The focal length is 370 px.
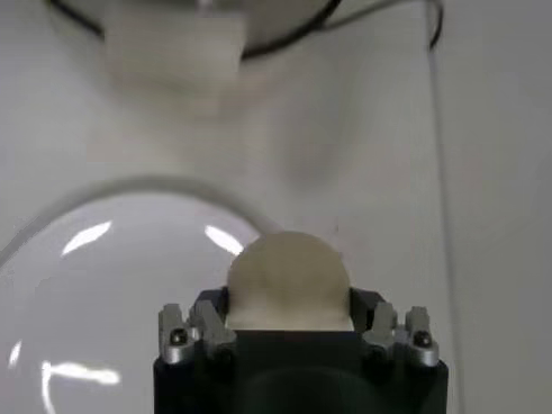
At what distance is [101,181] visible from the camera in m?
0.386

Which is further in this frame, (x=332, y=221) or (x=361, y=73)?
(x=361, y=73)

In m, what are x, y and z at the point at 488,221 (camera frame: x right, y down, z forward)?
(0.240, 0.016, 0.418)

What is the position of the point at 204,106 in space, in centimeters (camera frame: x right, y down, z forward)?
(-8.3, -11.6, 42.3)

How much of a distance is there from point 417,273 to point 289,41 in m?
0.315

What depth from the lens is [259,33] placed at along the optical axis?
0.287m

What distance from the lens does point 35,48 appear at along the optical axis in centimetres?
38.9

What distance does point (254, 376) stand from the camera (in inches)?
5.25

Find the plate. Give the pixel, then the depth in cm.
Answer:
(110,305), 36.6 cm

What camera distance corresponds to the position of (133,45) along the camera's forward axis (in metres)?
0.212

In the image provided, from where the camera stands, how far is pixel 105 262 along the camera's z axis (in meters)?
0.367

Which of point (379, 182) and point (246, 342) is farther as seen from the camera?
point (379, 182)

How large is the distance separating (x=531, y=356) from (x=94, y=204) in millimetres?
452

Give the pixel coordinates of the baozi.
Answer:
(288, 280)

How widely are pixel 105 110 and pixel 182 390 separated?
1.161ft

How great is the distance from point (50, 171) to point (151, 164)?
101 millimetres

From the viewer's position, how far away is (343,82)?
47.0 centimetres

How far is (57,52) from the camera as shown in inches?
15.51

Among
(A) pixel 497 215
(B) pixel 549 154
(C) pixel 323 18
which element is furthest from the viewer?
(A) pixel 497 215
